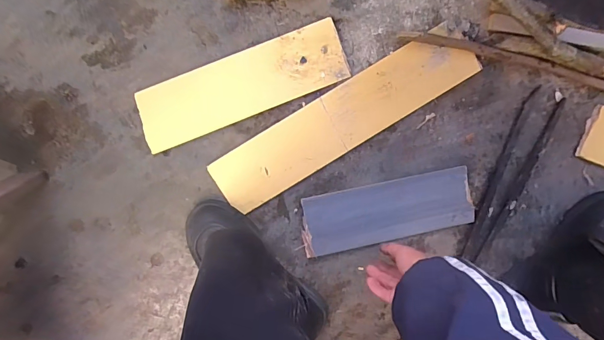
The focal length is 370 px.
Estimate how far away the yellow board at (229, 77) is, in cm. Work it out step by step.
Opposite edges: (141, 124), (341, 44)
Actual size ≈ 29.8 cm
Apparent size = √((341 - 141)² + (124 - 44)²) = 215 px
Distance from the camera = focal length · actual size / apparent size = 370 · 29.8 / 215 = 51.3 cm
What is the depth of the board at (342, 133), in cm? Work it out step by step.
Opposite edges: (223, 195), (459, 50)
Actual size ≈ 39.2 cm
Apparent size = √((459 - 223)² + (195 - 50)²) = 277 px
Distance from the camera = focal length · actual size / apparent size = 370 · 39.2 / 277 = 52.4 cm
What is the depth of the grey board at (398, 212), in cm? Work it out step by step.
Opposite edges: (302, 231), (470, 196)
Actual size ≈ 25.2 cm
Apparent size = √((470 - 302)² + (231 - 196)²) = 172 px
Distance from the camera = focal length · actual size / apparent size = 370 · 25.2 / 172 = 54.2 cm
